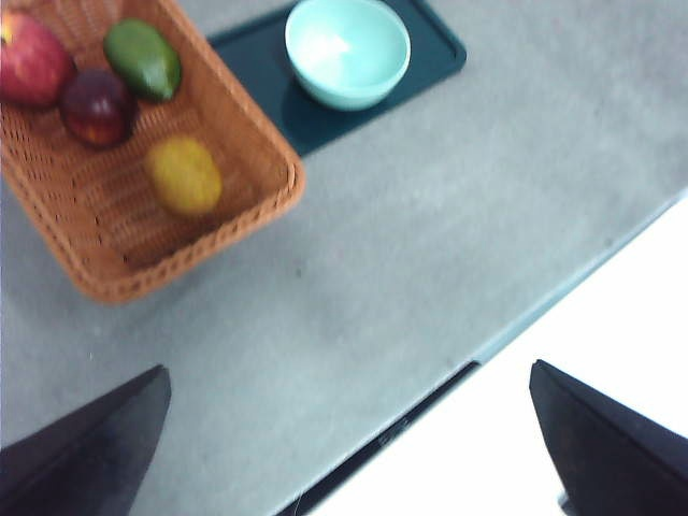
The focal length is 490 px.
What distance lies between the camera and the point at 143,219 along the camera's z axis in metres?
0.428

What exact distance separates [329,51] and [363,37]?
0.039 m

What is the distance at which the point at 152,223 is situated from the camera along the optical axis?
1.406ft

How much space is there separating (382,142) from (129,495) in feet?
1.448

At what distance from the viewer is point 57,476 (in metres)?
0.082

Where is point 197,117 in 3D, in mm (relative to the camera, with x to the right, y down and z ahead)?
(-148, -135, 469)

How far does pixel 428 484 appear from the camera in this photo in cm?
40.3

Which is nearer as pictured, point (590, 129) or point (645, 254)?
point (645, 254)

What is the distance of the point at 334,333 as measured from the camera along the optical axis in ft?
1.409

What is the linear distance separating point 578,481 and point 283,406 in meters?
0.329

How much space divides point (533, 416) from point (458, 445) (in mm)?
75

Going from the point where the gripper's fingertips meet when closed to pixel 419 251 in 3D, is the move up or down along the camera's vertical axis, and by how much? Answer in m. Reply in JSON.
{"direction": "up", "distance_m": 0.037}

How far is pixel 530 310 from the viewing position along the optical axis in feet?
1.529

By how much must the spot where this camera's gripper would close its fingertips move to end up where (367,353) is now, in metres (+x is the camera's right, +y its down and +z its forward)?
(0.012, 0.054, 0.305)

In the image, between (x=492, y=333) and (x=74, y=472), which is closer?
(x=74, y=472)

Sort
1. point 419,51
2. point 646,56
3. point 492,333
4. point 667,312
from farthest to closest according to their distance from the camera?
point 646,56
point 419,51
point 667,312
point 492,333

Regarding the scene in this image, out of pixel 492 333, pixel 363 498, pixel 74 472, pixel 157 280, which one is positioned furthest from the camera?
pixel 492 333

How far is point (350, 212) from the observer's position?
0.471 m

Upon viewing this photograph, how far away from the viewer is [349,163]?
1.606 ft

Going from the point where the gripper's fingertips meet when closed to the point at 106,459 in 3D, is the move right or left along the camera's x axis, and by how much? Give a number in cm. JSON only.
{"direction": "left", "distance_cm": 4.9}

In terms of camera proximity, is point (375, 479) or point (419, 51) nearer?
point (375, 479)

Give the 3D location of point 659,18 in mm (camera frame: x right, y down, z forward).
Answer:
(398, -311, 631)

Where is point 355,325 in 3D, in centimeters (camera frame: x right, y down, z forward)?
(0.3, 6.0, 43.5)

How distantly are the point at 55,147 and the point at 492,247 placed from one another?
1.360 feet

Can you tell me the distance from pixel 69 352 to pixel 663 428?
16.42 inches

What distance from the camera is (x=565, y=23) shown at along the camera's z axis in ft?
1.971

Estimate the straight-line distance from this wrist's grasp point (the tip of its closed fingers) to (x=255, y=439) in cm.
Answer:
30.3
